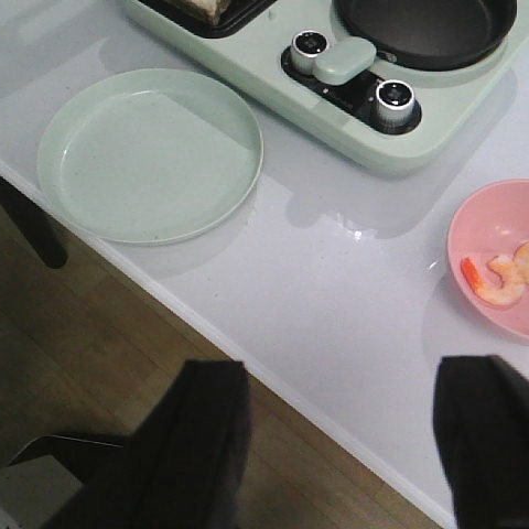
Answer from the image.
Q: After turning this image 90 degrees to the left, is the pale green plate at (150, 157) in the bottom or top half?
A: Bottom
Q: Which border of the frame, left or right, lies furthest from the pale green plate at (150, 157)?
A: Right
